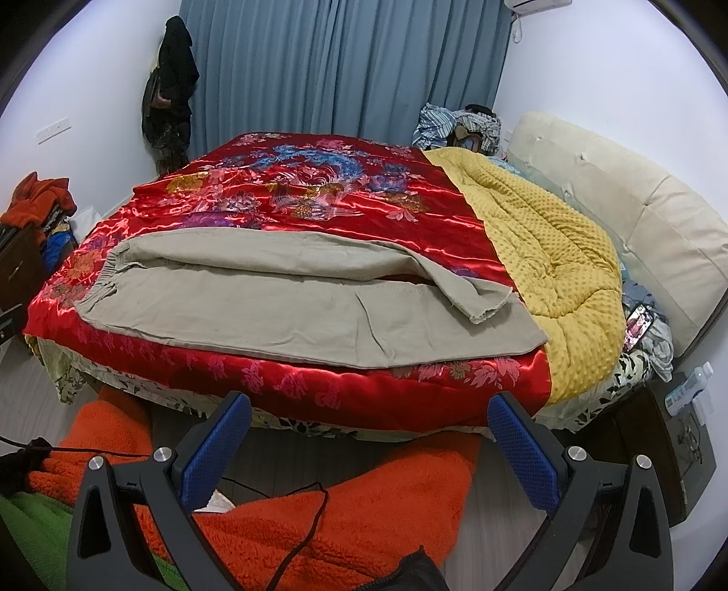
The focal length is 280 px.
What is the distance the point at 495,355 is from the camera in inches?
17.71

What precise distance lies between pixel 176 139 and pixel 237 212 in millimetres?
2259

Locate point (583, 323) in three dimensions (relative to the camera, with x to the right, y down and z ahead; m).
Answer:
(0.508, 0.031, 0.490)

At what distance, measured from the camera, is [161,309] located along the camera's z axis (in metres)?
0.425

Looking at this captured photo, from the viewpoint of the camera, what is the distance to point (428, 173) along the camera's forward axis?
119.7cm

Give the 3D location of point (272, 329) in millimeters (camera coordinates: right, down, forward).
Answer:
(-145, 32, 446)

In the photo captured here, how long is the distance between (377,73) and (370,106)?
1.165 feet

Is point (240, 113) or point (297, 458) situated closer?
point (297, 458)

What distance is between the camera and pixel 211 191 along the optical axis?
74.8 centimetres

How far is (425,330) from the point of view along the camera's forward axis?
0.482m

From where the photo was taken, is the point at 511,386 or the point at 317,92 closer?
the point at 511,386

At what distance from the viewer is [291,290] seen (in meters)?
0.518

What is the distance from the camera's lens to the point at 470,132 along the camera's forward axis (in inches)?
81.08

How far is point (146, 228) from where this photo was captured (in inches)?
23.04

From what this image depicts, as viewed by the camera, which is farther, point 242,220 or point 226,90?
point 226,90

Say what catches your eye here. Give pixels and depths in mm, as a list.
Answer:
- yellow blanket (546,254): 766 mm

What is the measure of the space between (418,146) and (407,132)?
17.5 centimetres

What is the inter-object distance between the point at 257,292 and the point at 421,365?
1.051ft
